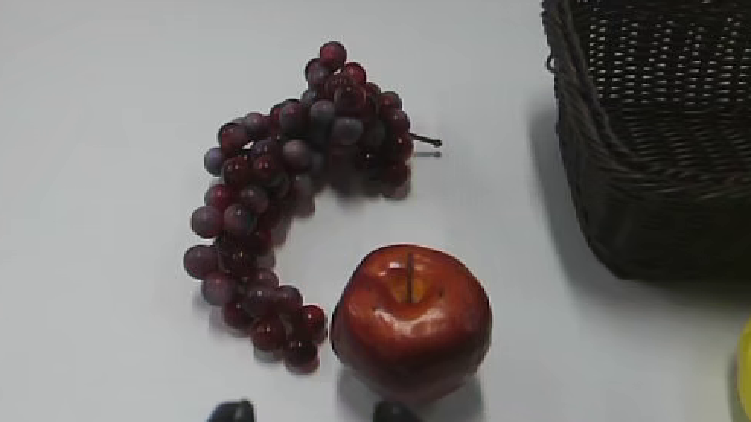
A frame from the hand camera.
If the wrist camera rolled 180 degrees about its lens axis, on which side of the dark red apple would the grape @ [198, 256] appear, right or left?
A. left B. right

B.

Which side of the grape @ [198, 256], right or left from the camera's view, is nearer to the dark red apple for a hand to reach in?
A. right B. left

A.

